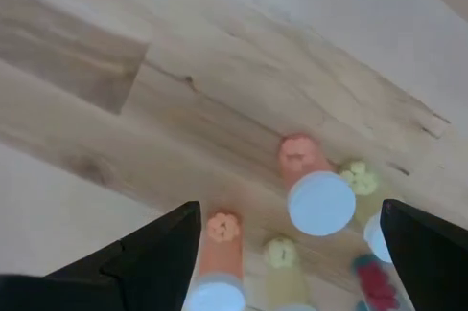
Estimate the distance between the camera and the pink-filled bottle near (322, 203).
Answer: About 123 millimetres
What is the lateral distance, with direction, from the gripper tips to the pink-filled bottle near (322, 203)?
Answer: 14 millimetres to the right
